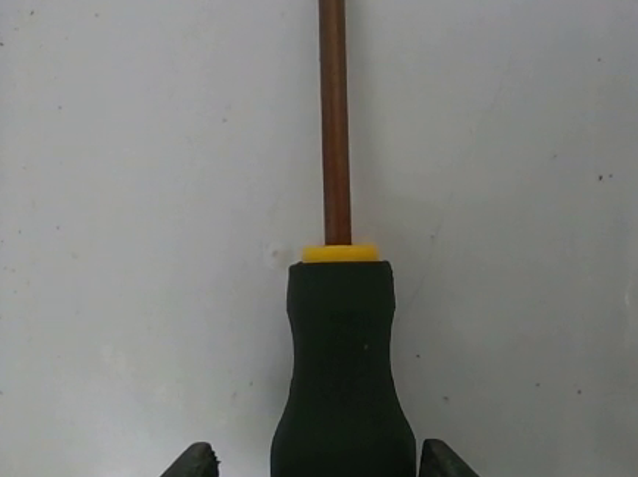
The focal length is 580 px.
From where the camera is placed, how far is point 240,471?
117 millimetres

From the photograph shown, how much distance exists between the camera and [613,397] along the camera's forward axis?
0.345 feet

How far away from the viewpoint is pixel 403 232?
114mm

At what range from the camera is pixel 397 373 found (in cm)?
11.4

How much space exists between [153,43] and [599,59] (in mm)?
87

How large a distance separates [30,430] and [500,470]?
100 mm

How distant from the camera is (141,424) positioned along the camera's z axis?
12.0cm

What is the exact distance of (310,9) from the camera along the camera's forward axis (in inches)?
4.56

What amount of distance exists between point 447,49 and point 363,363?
6.3cm

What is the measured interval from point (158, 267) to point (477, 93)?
7.3 cm

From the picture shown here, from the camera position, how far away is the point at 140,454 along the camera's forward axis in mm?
120

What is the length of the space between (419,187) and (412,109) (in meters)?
0.015

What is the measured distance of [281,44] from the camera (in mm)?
116

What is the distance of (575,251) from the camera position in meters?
0.109

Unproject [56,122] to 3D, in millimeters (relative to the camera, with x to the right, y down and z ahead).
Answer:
(-56, -25, 121)

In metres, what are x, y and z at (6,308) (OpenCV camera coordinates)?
(-0.068, 0.015, 0.123)

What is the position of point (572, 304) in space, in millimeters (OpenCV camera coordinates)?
(48, 13, 109)
